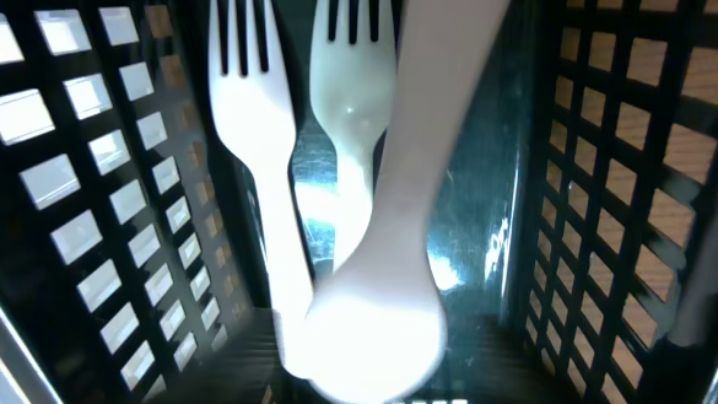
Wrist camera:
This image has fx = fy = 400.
Prompt: Please say if the fork at (x=249, y=98) is on the left or right of the tool.
[1] left
[2] right
Response: 1

Prompt: Give the vertical distance between the gripper's pointing direction and the fork at (x=249, y=98) in the hand-mounted camera view.
[1] 48 millimeters up
[2] 48 millimeters down
Response: 1

Prompt: how far forward along the gripper's pointing direction is the fork at (x=249, y=98) relative to the finger tips
[1] 27 millimeters
[2] 14 millimeters
[3] 97 millimeters
[4] 51 millimeters
Response: 4

